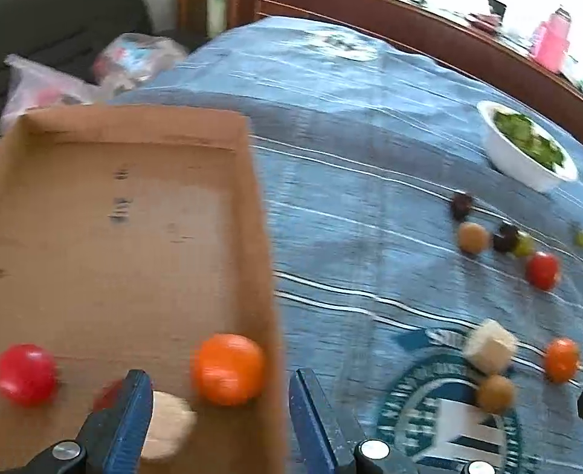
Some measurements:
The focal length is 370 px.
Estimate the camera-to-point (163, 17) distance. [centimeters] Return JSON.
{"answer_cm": 128.5}
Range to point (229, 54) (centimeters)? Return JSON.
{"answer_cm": 48.9}
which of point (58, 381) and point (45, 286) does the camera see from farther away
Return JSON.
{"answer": "point (45, 286)"}
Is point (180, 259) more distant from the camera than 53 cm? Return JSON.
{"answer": false}
